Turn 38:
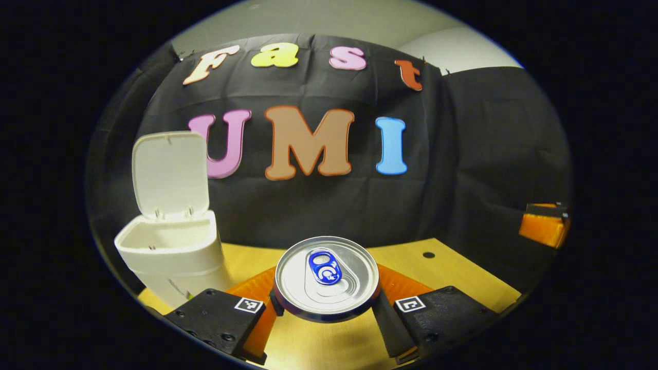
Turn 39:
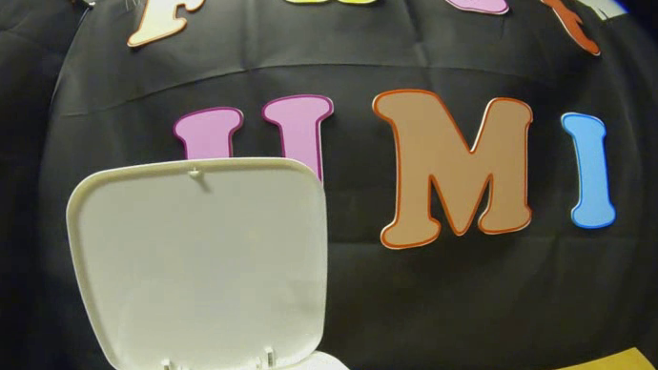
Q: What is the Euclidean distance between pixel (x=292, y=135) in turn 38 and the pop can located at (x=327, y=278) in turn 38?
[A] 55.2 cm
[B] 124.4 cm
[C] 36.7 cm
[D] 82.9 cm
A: [A] 55.2 cm
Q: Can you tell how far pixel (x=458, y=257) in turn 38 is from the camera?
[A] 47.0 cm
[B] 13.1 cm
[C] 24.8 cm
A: [A] 47.0 cm
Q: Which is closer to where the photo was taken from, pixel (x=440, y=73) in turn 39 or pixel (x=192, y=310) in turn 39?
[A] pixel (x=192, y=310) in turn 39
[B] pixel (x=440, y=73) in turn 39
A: [A] pixel (x=192, y=310) in turn 39
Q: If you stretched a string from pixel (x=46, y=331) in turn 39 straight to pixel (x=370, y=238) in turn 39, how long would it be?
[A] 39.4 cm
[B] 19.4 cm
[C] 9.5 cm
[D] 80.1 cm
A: [D] 80.1 cm
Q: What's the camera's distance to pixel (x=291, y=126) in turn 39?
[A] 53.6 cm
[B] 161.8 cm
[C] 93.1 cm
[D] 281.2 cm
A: [A] 53.6 cm
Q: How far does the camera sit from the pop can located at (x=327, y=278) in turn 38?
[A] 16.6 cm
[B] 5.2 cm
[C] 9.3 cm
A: [C] 9.3 cm
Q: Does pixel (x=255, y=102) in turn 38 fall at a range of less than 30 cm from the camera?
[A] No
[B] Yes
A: [A] No
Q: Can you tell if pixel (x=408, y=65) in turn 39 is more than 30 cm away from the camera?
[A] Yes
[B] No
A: [A] Yes
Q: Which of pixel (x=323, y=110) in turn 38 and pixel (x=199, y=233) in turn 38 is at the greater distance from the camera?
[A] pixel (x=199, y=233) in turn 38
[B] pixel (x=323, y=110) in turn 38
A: [B] pixel (x=323, y=110) in turn 38
